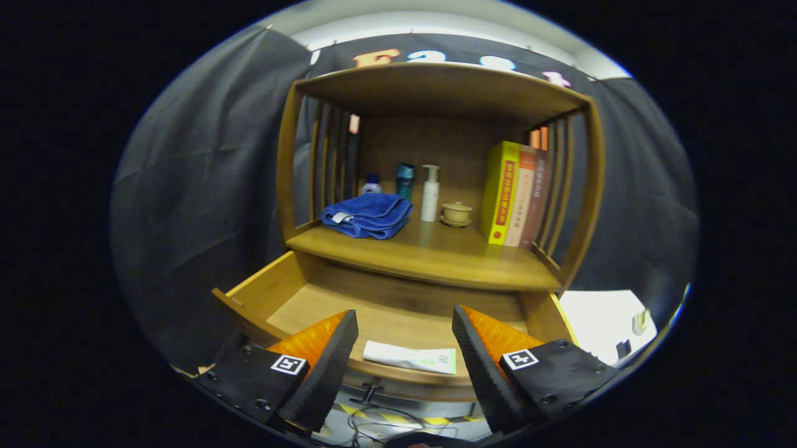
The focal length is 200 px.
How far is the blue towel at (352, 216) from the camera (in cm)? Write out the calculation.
Physical span ≈ 22.1 cm
Edges: (320, 216), (408, 216)
Span in the image = 408 - 320 = 88 px
Distance = focal length * physical span / span in the image = 200 * 22.1 / 88 = 50.2 cm
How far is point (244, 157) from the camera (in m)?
0.61
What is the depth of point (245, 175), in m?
0.65
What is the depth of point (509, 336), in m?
0.10
